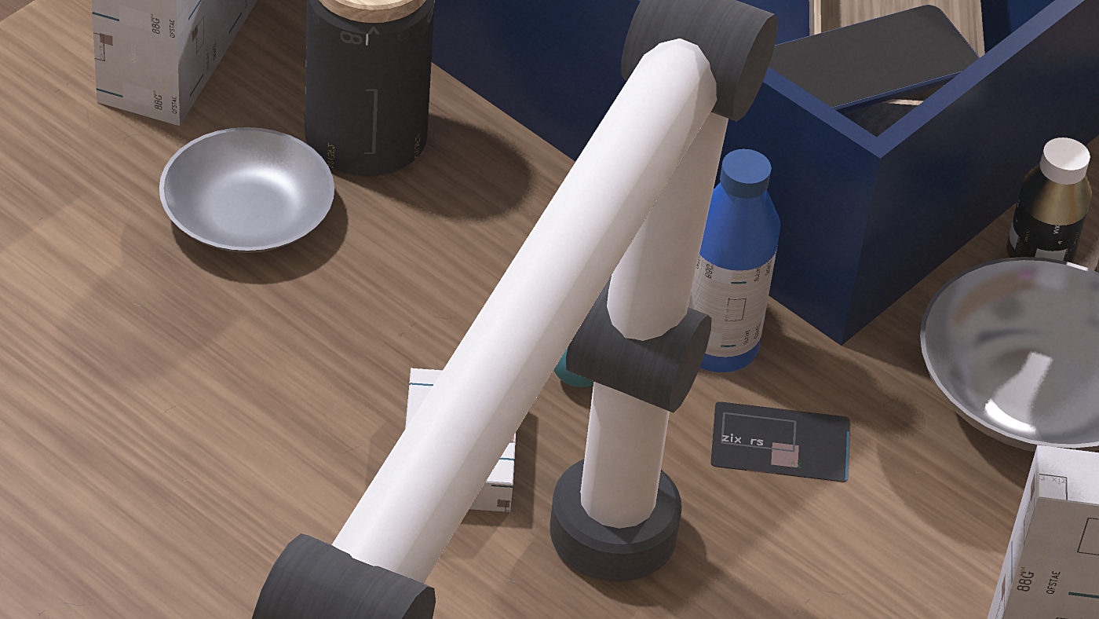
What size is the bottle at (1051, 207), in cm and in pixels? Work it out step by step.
Real size ≈ 8.3 cm
Opposite edges: (1039, 257), (1070, 138)
Size in the image = √((1070 - 1039)² + (257 - 138)²) = 123 px
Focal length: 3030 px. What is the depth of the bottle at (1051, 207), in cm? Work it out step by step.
Depth = focal length × real size / size in the image = 3030 × 8.3 / 123 = 204.5 cm
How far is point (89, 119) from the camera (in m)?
2.066
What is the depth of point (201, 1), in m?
2.036
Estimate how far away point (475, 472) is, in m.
1.415
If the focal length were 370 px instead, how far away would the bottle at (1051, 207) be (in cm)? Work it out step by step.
Depth = focal length × real size / size in the image = 370 × 8.3 / 123 = 25.0 cm
